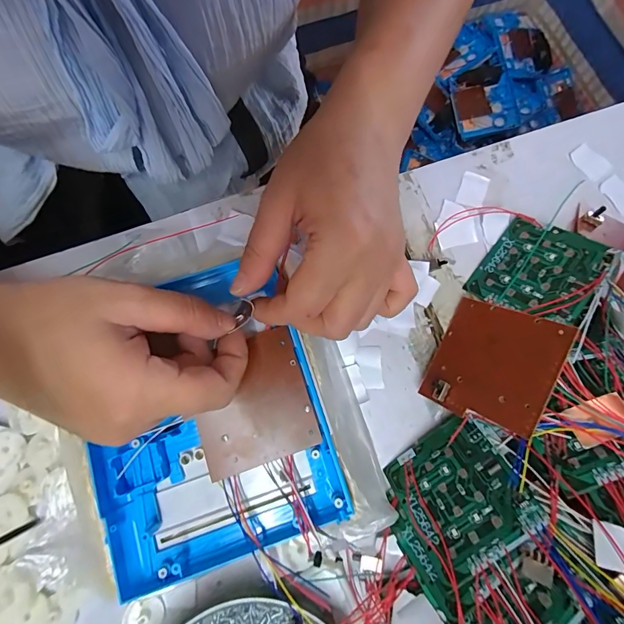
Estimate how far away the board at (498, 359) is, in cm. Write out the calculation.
Edge pixels: (507, 309), (460, 416)
Real size ≈ 7.2 cm
Size in pixels = √((507 − 460)² + (416 − 309)²) = 117 px
Focal length ≈ 390 px
Depth = focal length × real size / size in pixels = 390 × 7.2 / 117 = 24.0 cm
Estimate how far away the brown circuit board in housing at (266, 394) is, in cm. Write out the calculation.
Edge pixels: (251, 336), (289, 456)
Real size ≈ 7.6 cm
Size in pixels = √((289 − 251)² + (456 − 336)²) = 126 px
Depth = focal length × real size / size in pixels = 390 × 7.6 / 126 = 23.5 cm
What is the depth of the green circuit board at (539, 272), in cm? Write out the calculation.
Edge pixels: (482, 259), (594, 294)
Real size ≈ 8.0 cm
Size in pixels = √((594 − 482)² + (294 − 259)²) = 117 px
Depth = focal length × real size / size in pixels = 390 × 8.0 / 117 = 26.7 cm
